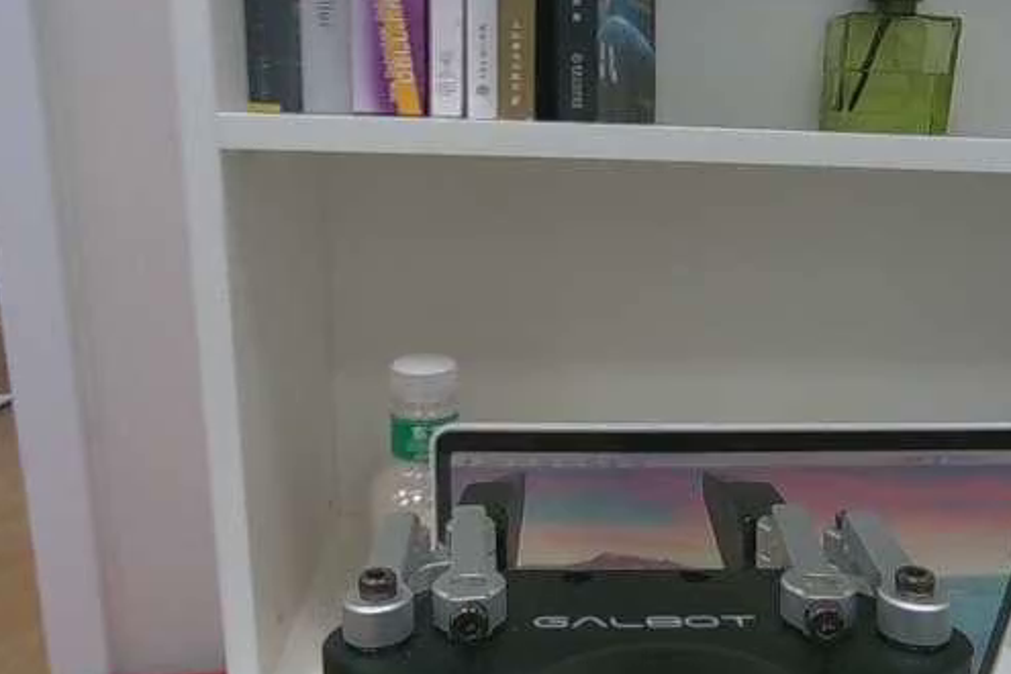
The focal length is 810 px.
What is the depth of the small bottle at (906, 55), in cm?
58.7
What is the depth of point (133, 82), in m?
0.597
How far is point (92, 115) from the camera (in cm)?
60.1
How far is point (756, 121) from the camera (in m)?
0.635
